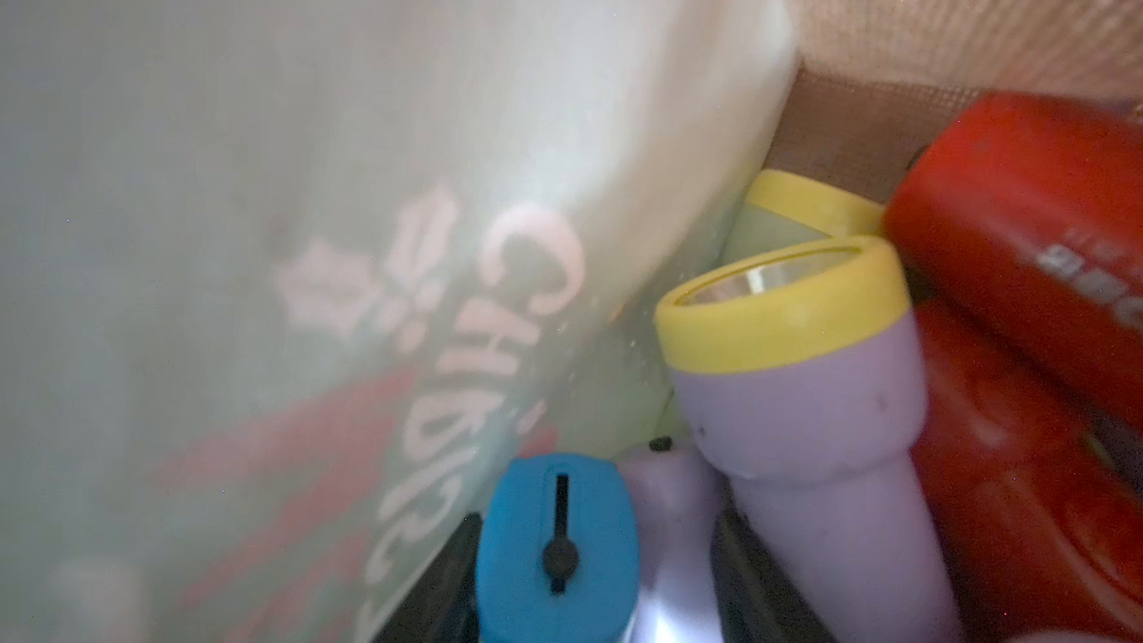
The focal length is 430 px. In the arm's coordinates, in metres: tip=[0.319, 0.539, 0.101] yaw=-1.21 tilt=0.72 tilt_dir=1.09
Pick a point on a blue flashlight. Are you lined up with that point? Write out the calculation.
Blue flashlight: pixel (554, 541)
Spot straight below the gripper: (603, 537)
Error right in the image ~ 0.000 m
Error up in the image ~ 0.006 m
Image right, in the arm's axes = (cos(yaw), sin(yaw)) = (cos(-1.21), sin(-1.21)) = (0.353, -0.936)
Image up, in the arm's axes = (-sin(yaw), cos(yaw)) = (0.936, 0.353)
Move = error right * image right + error up * image up = 0.000 * (0.353, -0.936) + 0.006 * (0.936, 0.353) = (0.006, 0.002) m
Goal = tip + move = (0.319, 0.539) + (0.006, 0.002) = (0.325, 0.541) m
Distance to move = sqrt(0.006**2 + 0.002**2) = 0.006 m
Lined up (within 0.02 m)? 0.006 < 0.02, so yes
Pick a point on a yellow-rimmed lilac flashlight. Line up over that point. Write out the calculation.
Yellow-rimmed lilac flashlight: pixel (804, 399)
Spot straight below the gripper: (603, 537)
Error right in the image ~ 0.041 m
Error up in the image ~ 0.033 m
Image right, in the arm's axes = (cos(yaw), sin(yaw)) = (cos(-1.21), sin(-1.21)) = (0.353, -0.936)
Image up, in the arm's axes = (-sin(yaw), cos(yaw)) = (0.936, 0.353)
Move = error right * image right + error up * image up = 0.041 * (0.353, -0.936) + 0.033 * (0.936, 0.353) = (0.045, -0.027) m
Goal = tip + move = (0.319, 0.539) + (0.045, -0.027) = (0.364, 0.512) m
Distance to move = sqrt(0.045**2 + (-0.027)**2) = 0.052 m
Lined up already (within 0.02 m)? 0.052 >= 0.02, so no
